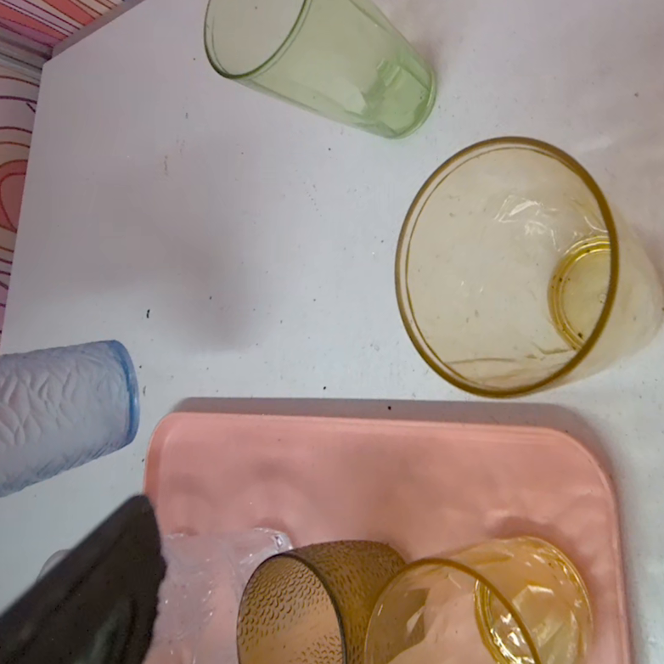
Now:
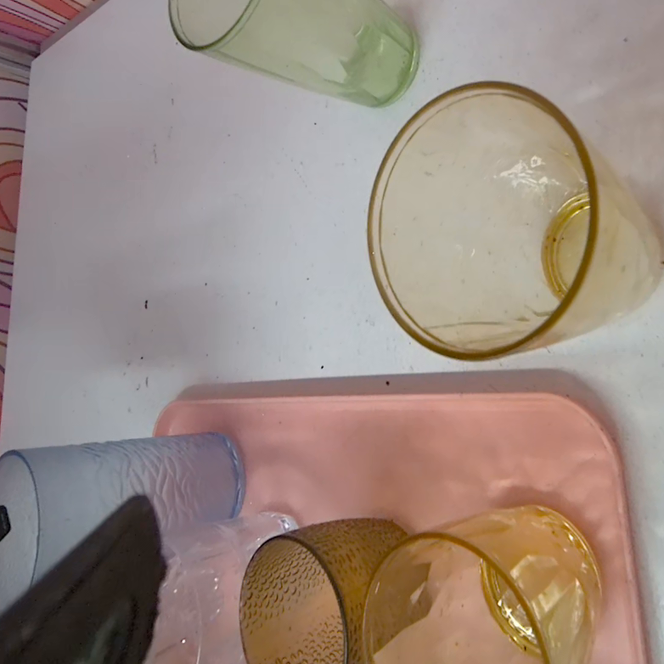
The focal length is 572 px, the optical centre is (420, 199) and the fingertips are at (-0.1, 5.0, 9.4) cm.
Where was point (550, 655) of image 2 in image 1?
out of view
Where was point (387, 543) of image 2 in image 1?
[386, 567]
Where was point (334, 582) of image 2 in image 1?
[335, 603]
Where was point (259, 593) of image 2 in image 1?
[256, 610]
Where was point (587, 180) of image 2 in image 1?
[608, 236]
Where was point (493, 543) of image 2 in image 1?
[495, 573]
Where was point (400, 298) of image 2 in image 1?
[423, 333]
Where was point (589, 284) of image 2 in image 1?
[606, 335]
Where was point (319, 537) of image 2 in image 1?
[321, 557]
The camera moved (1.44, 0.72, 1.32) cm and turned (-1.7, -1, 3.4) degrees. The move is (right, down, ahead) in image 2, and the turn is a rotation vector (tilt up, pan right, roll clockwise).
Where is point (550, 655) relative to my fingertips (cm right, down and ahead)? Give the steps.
Match in image 1: out of view, so can't triangulate
Depth by eye ≈ 19.5 cm
Right of the camera ≈ 4.5 cm
Down from the camera ≈ 14.6 cm
From the fingertips = (right, down, depth) - fingertips = (4.5, 14.6, 19.5) - (-0.1, 5.0, 9.4) = (4.6, 9.6, 10.1) cm
Is that point where the fingertips would close? no
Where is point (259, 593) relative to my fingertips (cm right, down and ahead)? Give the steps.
Match in image 1: (256, 610)
Lens distortion: small
Without the rotation = (256, 610) rotated by (1.7, 1, -3.4) degrees = (293, 591)
Shift in x = 293 - 259 = 34 px
Pixels from centre = 293 - 420 = -127 px
Depth = (focal length · move right - pixels from centre · move ahead) / shift = (572 · 1.44 - (-127) · 1.32) / 34 = (823.68 - (-167.64)) / 34 = 991.32 / 34 = 29.2 cm
Right of the camera ≈ -8.2 cm
Down from the camera ≈ 18.9 cm
From the fingertips = (right, down, depth) - fingertips = (-8.2, 18.9, 29.2) - (-0.1, 5.0, 9.4) = (-8.1, 13.9, 19.8) cm
Is that point where the fingertips would close? no
